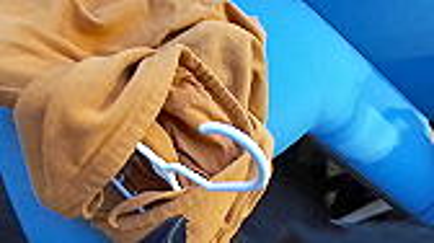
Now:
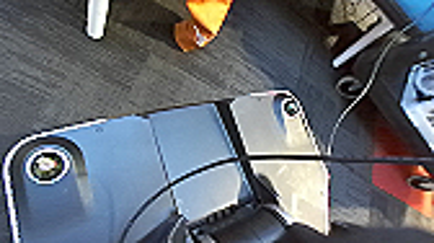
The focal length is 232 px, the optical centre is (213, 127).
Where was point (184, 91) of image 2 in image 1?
out of view
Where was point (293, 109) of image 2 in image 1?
out of view
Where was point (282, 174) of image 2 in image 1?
out of view
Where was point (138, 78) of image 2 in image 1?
out of view
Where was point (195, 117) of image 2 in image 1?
out of view
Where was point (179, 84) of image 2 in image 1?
out of view
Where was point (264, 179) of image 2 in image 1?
out of view
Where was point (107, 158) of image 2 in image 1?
out of view
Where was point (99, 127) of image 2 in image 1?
out of view
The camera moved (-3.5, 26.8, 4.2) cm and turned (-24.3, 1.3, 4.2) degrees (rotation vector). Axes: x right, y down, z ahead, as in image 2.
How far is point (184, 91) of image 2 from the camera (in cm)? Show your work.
Match in image 1: out of view, so can't triangulate
Depth ≈ 80.9 cm
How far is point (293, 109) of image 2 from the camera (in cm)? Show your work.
Match in image 1: out of view, so can't triangulate
Depth ≈ 64.2 cm
